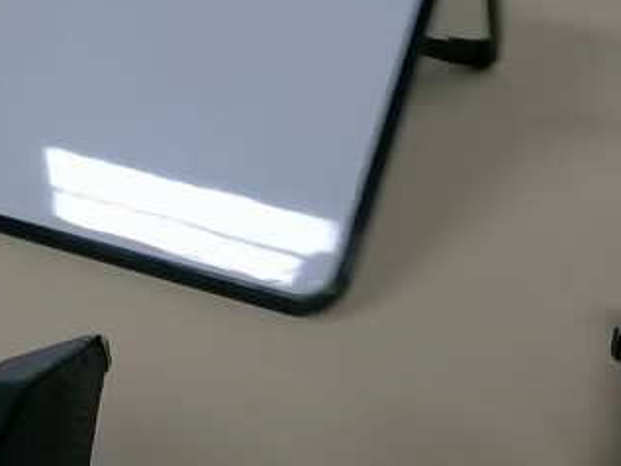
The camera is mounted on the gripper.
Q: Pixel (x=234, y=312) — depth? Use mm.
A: Roughly 225 mm from the viewpoint.
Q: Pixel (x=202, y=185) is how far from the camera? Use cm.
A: Its depth is about 22.7 cm.
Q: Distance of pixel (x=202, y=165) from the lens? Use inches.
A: 9.0 in or so.
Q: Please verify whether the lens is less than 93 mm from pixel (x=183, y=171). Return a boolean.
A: false
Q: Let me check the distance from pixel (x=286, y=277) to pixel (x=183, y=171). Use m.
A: They're about 0.046 m apart.
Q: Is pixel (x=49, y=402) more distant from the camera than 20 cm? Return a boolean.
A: false
